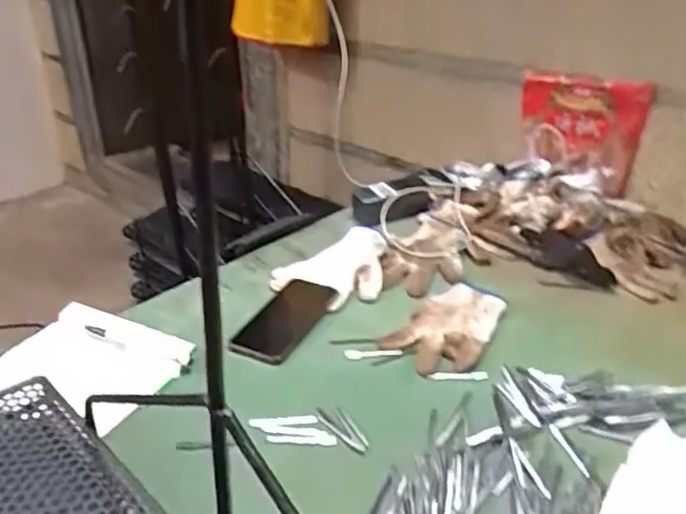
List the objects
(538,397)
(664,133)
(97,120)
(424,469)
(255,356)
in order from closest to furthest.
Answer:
1. (424,469)
2. (538,397)
3. (255,356)
4. (664,133)
5. (97,120)

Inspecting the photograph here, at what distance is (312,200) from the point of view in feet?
5.206

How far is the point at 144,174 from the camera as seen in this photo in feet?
7.541

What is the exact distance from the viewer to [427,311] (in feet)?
2.714

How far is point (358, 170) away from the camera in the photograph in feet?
4.875

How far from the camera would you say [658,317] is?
779 mm

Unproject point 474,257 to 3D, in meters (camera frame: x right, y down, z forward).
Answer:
(0.203, 0.001, 0.955)

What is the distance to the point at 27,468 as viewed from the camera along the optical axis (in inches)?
20.17

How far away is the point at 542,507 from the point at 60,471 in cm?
41.7

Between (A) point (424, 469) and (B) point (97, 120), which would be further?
(B) point (97, 120)

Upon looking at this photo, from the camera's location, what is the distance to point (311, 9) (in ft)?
4.103

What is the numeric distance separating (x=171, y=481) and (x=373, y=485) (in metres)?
0.202

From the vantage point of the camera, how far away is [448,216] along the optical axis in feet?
3.398

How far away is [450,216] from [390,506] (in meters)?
0.580

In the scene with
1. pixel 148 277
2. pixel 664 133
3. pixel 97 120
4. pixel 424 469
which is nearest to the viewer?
pixel 424 469

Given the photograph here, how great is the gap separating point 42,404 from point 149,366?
0.492ft

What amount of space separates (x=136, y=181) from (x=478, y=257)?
5.813 feet

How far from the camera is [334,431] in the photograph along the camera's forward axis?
636 millimetres

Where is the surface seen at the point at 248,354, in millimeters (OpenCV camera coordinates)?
(-115, 118, 743)

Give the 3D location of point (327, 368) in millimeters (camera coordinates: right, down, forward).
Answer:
(-19, 132, 725)

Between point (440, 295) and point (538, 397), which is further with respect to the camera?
point (440, 295)

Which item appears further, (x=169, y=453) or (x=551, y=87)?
(x=551, y=87)

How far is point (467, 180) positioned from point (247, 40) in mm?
644
